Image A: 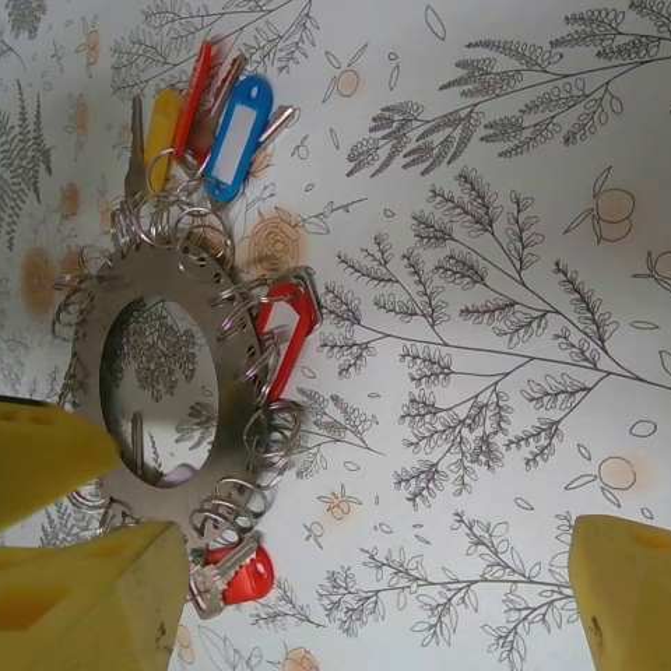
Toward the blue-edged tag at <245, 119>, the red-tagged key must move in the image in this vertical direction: up.
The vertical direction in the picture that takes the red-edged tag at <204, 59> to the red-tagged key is down.
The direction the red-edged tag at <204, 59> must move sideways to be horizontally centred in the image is right.
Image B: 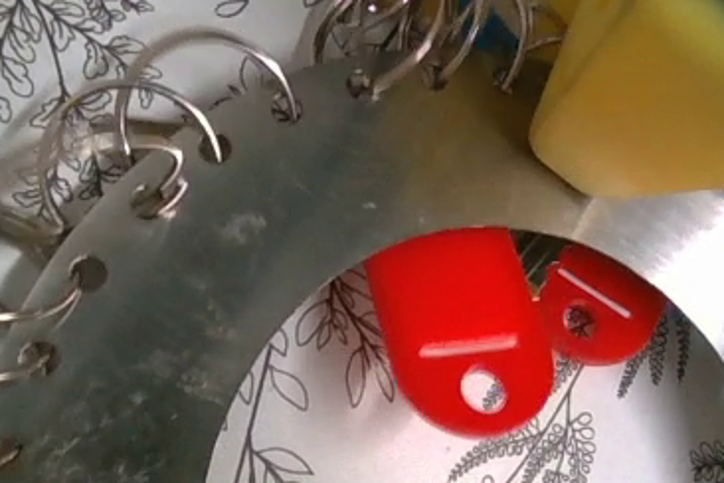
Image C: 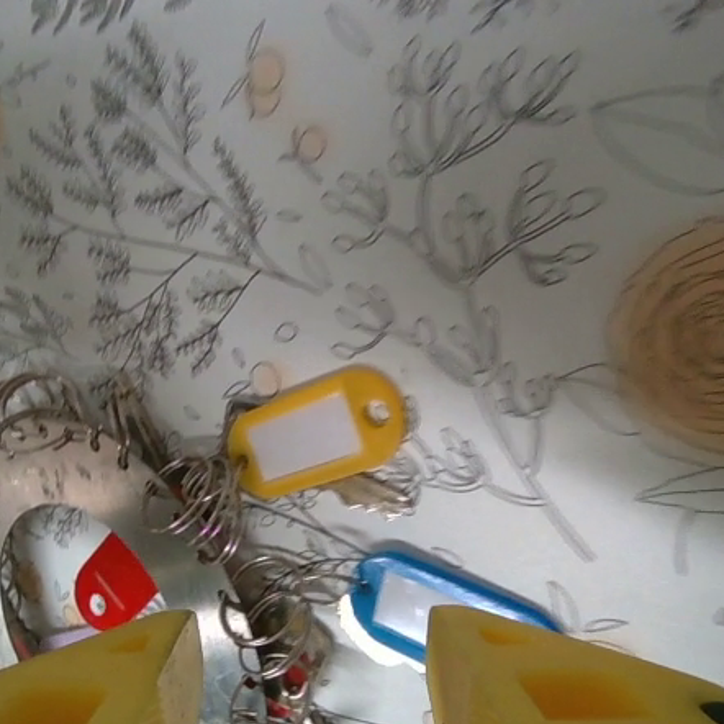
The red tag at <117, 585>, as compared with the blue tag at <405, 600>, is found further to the left in the image.
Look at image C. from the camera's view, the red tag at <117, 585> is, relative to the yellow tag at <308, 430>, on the left.
